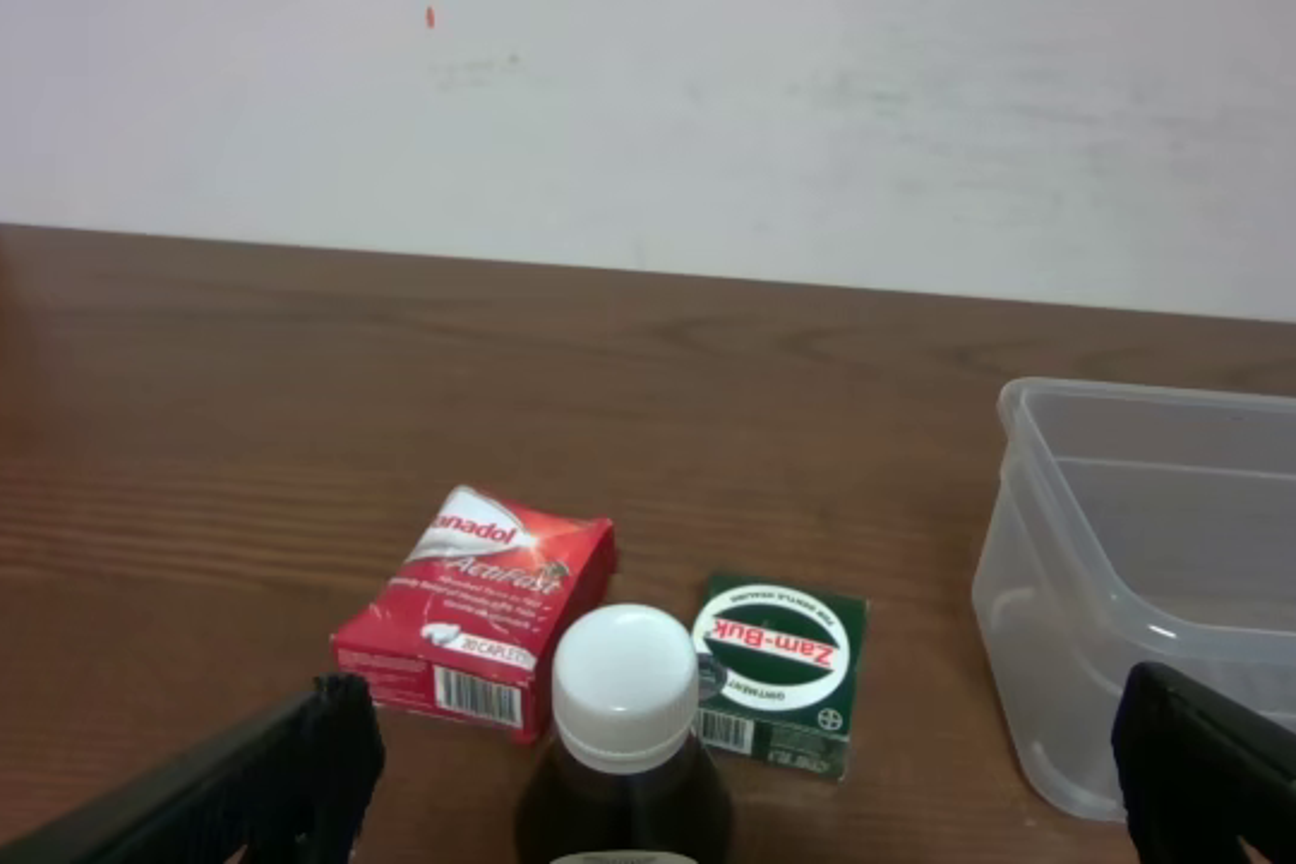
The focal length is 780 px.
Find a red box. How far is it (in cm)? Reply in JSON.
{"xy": [507, 572], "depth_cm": 28.0}
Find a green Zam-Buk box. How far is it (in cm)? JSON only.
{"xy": [778, 632], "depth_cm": 28.0}
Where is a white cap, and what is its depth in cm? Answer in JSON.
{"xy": [622, 668], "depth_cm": 15.8}
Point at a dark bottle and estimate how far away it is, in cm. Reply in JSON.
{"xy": [622, 802], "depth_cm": 16.4}
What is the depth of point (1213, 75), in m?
0.523
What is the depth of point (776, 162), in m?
0.561
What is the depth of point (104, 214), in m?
0.590
